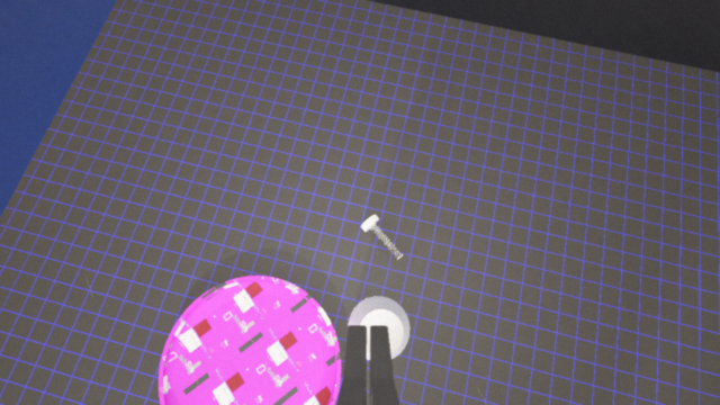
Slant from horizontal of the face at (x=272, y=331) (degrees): 0
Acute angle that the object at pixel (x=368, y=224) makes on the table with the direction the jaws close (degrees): 49
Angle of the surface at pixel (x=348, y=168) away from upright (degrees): 90
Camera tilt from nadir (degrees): 15
